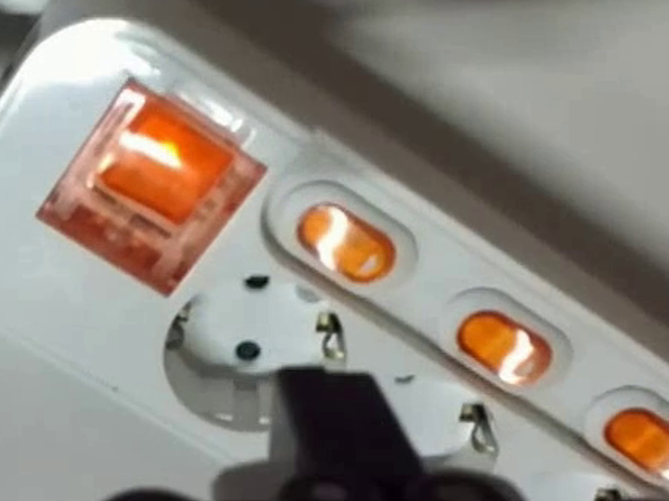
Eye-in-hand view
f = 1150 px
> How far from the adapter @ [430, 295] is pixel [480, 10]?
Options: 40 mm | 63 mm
63 mm
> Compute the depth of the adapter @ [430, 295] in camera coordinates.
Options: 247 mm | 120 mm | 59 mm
247 mm
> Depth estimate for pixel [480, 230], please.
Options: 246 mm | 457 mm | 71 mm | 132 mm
246 mm
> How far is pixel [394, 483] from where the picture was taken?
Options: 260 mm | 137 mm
137 mm
